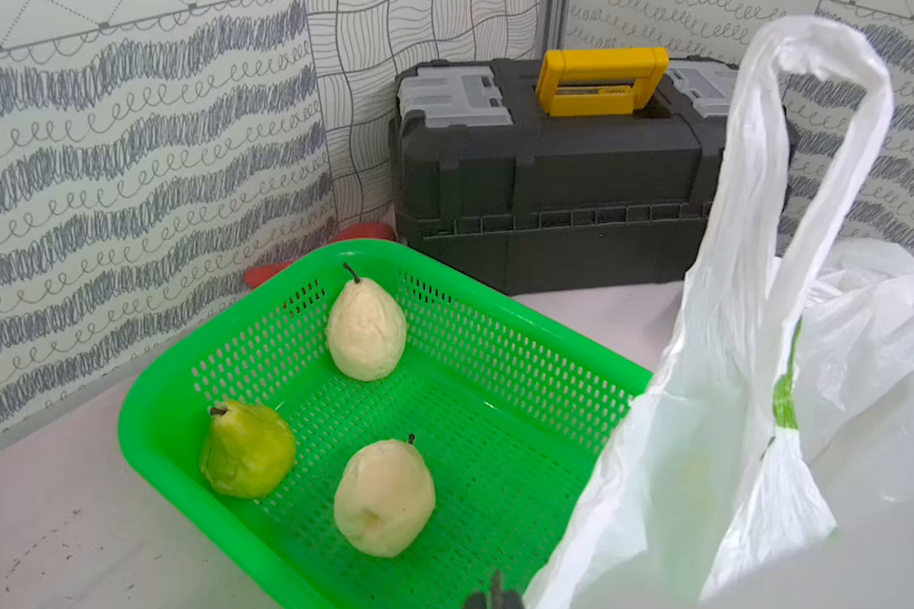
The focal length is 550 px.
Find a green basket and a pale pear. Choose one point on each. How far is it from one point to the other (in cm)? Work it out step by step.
Green basket: at (485, 432), depth ≈ 48.9 cm
Pale pear: at (366, 331), depth ≈ 47.5 cm
Difference across the image ≈ 13.1 cm
Depth difference = 48.9 − 47.5 = 1.4 cm
Straight-line distance = √(difference across the image² + depth difference²) = √(13.1² + 1.4²) = 13.2 cm
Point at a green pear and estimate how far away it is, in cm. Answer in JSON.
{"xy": [245, 445], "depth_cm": 39.3}
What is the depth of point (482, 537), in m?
0.42
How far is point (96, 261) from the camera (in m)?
0.48
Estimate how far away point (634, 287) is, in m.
0.64
